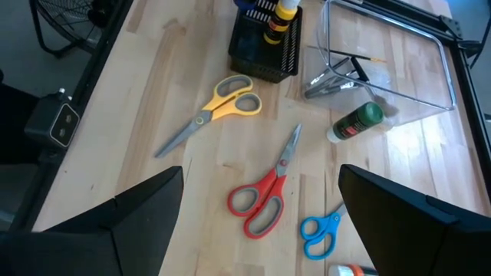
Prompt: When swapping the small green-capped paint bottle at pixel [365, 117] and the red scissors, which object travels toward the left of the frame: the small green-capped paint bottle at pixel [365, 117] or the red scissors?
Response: the small green-capped paint bottle

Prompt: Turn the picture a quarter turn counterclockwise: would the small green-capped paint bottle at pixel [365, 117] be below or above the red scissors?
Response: above

